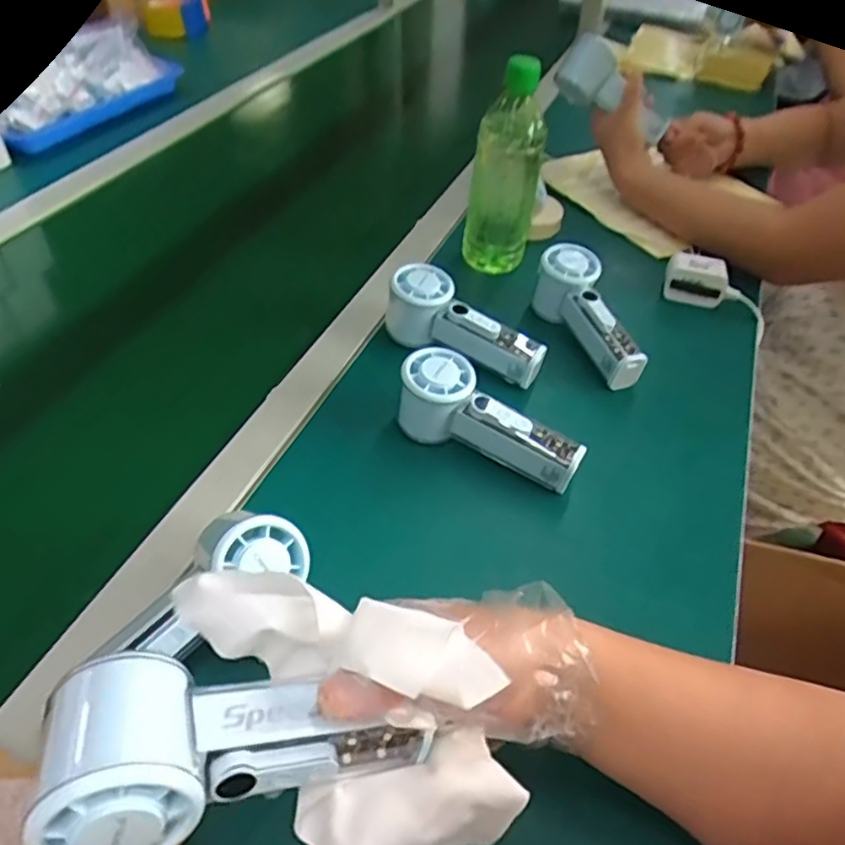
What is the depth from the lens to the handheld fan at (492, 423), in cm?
51.7
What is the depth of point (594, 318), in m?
0.59
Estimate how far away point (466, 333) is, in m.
0.56
